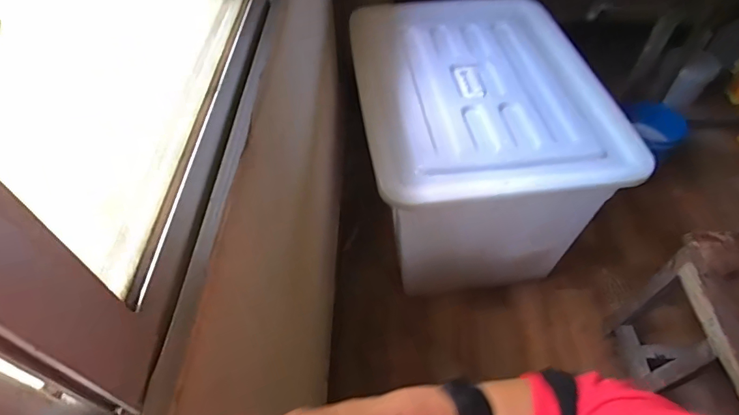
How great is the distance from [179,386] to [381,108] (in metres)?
0.86

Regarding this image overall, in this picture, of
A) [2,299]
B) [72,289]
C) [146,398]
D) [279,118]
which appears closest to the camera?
[2,299]

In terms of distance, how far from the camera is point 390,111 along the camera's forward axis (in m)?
1.12

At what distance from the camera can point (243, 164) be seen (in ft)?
1.81

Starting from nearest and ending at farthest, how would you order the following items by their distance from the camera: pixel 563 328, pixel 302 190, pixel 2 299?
pixel 2 299, pixel 302 190, pixel 563 328

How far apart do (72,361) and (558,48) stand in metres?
1.32

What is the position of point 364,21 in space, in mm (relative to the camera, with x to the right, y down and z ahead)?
(-12, -560, 1326)

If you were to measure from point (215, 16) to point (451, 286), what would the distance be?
3.307 feet

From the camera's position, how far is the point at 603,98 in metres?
1.10

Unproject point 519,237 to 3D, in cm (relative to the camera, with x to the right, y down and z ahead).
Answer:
(42.8, 8.4, 123.0)

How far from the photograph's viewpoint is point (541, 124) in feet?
3.53

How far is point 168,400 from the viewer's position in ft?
1.19

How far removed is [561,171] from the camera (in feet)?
3.47

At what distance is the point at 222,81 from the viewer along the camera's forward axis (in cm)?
51.1

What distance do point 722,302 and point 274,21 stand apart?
3.305 ft

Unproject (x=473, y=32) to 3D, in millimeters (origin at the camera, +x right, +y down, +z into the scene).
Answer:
(309, -517, 1283)

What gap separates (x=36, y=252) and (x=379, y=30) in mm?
1221

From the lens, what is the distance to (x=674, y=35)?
4.305 feet

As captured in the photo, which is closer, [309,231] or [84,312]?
[84,312]

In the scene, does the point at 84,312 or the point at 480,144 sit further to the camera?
the point at 480,144

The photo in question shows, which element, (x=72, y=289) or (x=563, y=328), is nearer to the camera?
(x=72, y=289)

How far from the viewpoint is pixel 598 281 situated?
1.51 meters

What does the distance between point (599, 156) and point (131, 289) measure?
0.99m
